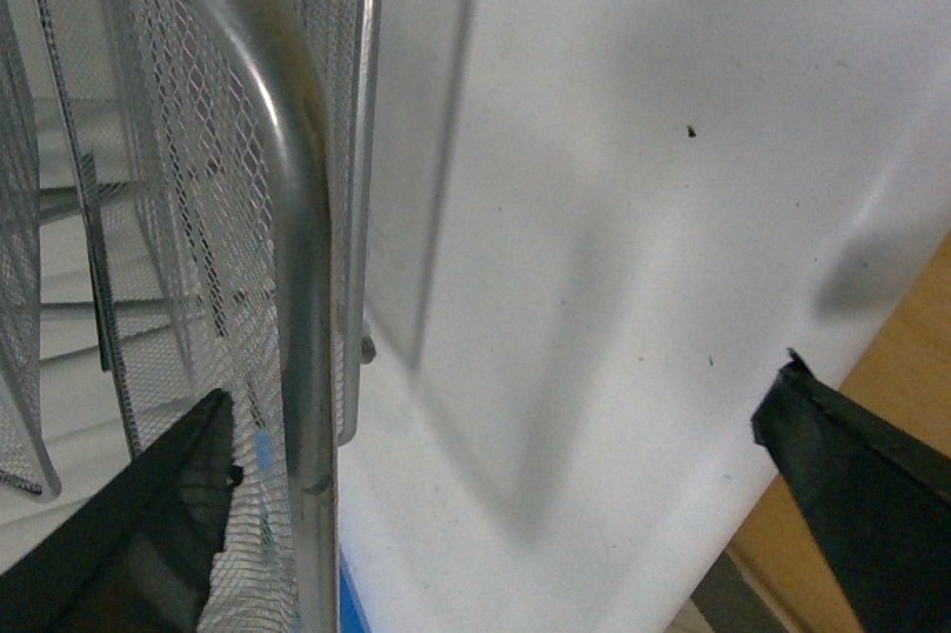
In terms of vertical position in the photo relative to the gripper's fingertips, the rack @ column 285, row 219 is further up.
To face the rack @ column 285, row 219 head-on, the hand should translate 2.3 centimeters to the left and 3.4 centimeters up.
